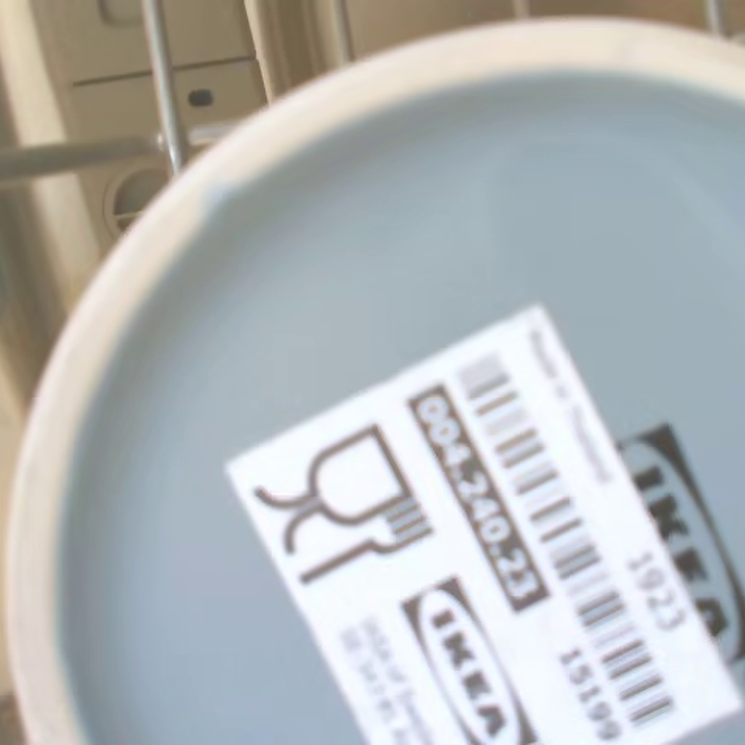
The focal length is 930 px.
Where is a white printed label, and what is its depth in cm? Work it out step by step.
Location: (455, 523)
Edges: (330, 663), (642, 504)
Size in the image = √((642 − 330)² + (663 − 504)²) = 350 px
Actual size ≈ 2.5 cm
Depth = focal length × actual size / size in the image = 930 × 2.5 / 350 = 6.6 cm
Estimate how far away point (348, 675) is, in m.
0.066
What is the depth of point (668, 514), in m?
0.068
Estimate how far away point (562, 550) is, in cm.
6.7
